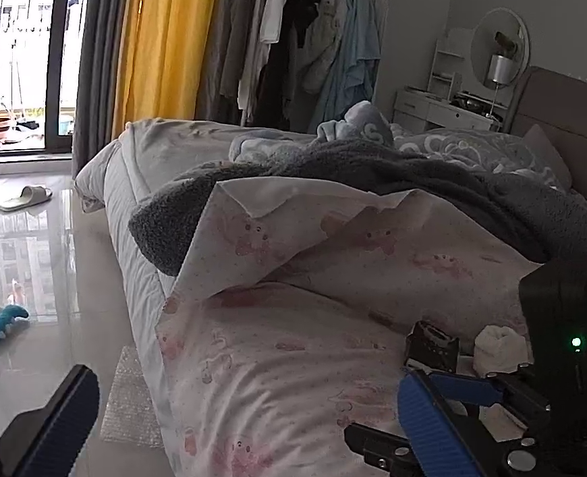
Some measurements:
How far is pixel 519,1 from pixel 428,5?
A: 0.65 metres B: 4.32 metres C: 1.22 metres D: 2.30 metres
A
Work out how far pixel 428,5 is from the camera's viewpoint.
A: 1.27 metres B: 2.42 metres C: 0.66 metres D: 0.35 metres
B
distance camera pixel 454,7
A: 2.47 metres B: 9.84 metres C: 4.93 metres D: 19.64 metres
A
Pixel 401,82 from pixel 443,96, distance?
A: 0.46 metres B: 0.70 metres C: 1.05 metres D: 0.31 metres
D
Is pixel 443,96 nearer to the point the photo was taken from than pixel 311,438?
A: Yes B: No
B
